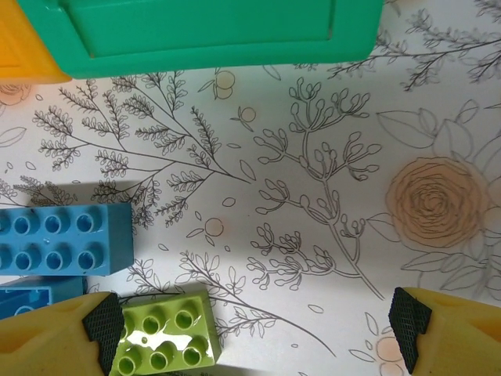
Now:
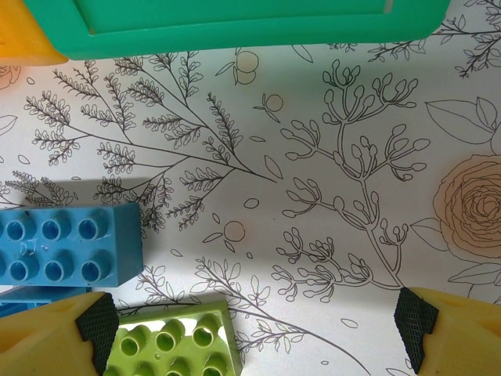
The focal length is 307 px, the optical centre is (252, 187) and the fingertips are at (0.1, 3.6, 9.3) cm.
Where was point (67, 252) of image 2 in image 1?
[66, 244]
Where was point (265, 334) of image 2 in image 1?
[241, 320]
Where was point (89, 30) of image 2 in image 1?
[89, 55]
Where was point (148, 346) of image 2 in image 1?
[136, 330]
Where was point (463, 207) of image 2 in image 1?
[411, 203]
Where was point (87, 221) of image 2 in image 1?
[84, 216]
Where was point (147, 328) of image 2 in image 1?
[135, 314]
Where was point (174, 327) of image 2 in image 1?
[159, 313]
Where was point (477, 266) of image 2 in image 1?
[425, 255]
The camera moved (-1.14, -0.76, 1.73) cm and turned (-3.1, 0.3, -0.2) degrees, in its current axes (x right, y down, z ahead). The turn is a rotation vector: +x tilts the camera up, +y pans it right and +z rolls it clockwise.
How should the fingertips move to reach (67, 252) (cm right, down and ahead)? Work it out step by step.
Same point in image 1: (66, 244)
Lens distortion: small
Corrected for the turn = (66, 244) rotated by (3.1, -0.3, 0.2) degrees = (65, 226)
Parallax in y = 226 − 252 = -26 px
Pixels from centre = 226 − 187 = 39 px
Depth = (focal length × move down − pixels from centre × move ahead) ÷ parallax = (307 × (-0.76) − 39 × 1.73) ÷ (-26) = (-233.32 − 67.47) ÷ (-26) = -300.79 ÷ (-26) = 11.6 cm
Right of the camera = (x − centre x) × depth ÷ focal length = (67 − 252) × 11.6 ÷ 307 = -7.0 cm
Down from the camera = (y − centre y) × depth ÷ focal length = (252 − 187) × 11.6 ÷ 307 = 2.5 cm
From the fingertips = (right, down, depth) − fingertips = (-7.0, 2.5, 11.6) − (0.1, 3.6, 9.3) = (-7.1, -1.1, 2.3) cm
Between the fingers? no
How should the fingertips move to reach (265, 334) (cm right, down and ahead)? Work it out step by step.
Same point in image 1: (241, 320)
Lens distortion: small
Corrected for the turn = (241, 320) rotated by (3.1, -0.3, 0.2) degrees = (239, 301)
Parallax in y = 301 − 334 = -33 px
Pixels from centre = 301 − 187 = 114 px
Depth = (focal length × move down − pixels from centre × move ahead) ÷ parallax = (307 × (-0.76) − 114 × 1.73) ÷ (-33) = (-233.32 − 197.22) ÷ (-33) = -430.54 ÷ (-33) = 13.0 cm
Right of the camera = (x − centre x) × depth ÷ focal length = (265 − 252) × 13.0 ÷ 307 = 0.6 cm
Down from the camera = (y − centre y) × depth ÷ focal length = (334 − 187) × 13.0 ÷ 307 = 6.2 cm
From the fingertips = (right, down, depth) − fingertips = (0.6, 6.2, 13.0) − (0.1, 3.6, 9.3) = (0.5, 2.6, 3.7) cm
Between the fingers? no
